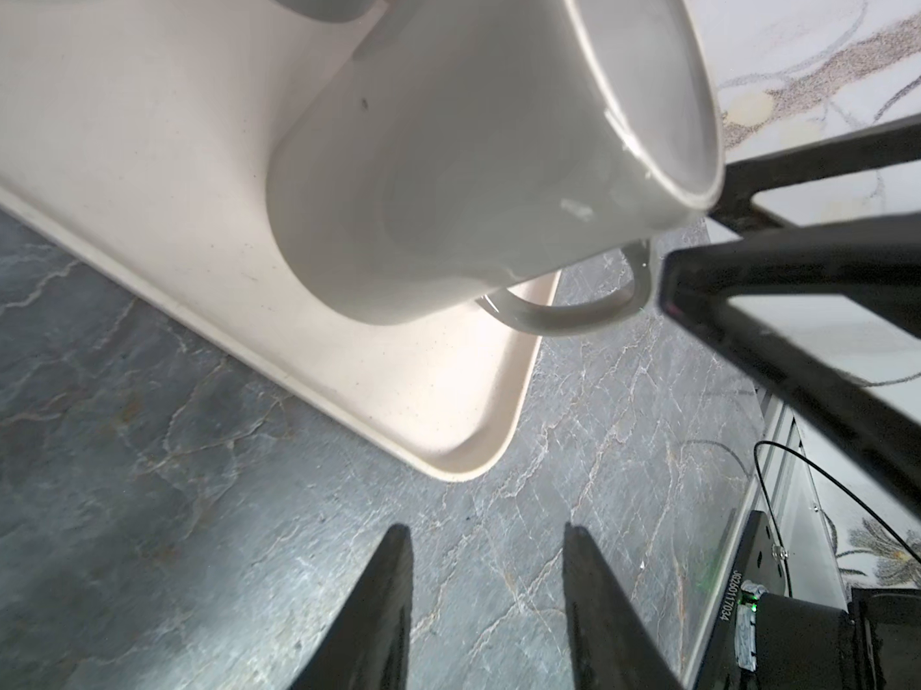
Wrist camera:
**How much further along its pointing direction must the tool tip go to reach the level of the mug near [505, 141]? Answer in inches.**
0.6

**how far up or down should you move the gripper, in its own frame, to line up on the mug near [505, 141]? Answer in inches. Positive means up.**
3.0

